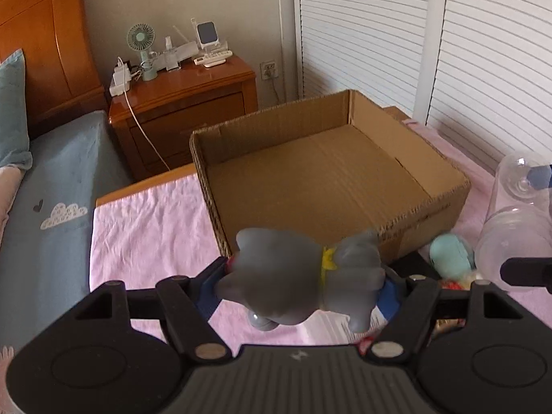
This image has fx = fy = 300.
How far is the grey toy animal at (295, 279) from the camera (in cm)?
12.3
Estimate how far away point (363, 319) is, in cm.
12.3
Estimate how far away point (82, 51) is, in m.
0.70
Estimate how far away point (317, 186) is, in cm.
36.4
